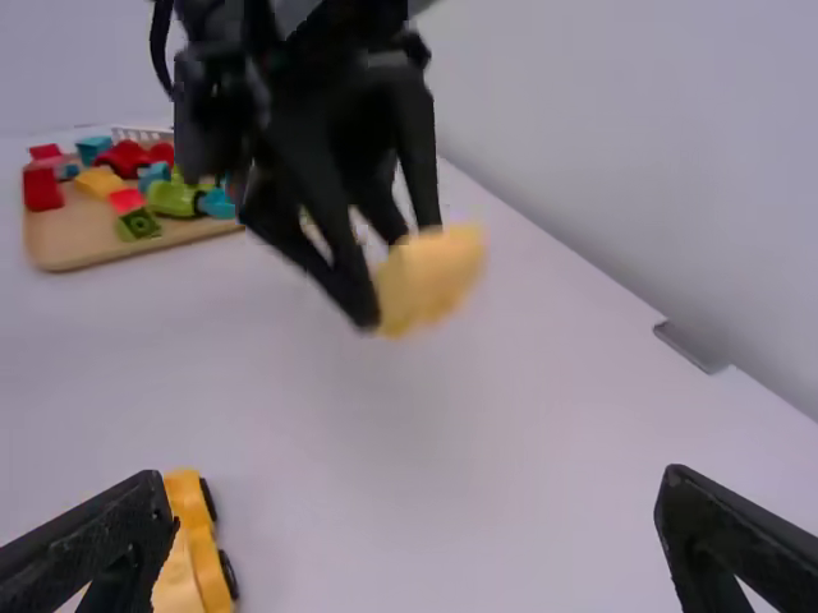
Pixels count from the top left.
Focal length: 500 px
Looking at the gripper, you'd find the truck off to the left in this shot.
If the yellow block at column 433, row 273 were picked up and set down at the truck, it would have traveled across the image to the left.
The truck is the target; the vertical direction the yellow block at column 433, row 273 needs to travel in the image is down.
